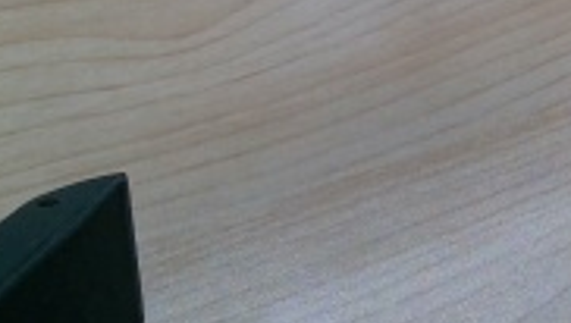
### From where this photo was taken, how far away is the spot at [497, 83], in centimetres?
The camera is 14 centimetres from the spot at [497, 83].

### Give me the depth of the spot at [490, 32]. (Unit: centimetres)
It's about 14 centimetres away.

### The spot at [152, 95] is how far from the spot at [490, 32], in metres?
Close to 0.07 metres.

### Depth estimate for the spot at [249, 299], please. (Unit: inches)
Maybe 5 inches.

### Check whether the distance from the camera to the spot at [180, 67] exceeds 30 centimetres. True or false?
False.

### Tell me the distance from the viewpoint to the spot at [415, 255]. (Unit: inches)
Close to 5 inches.

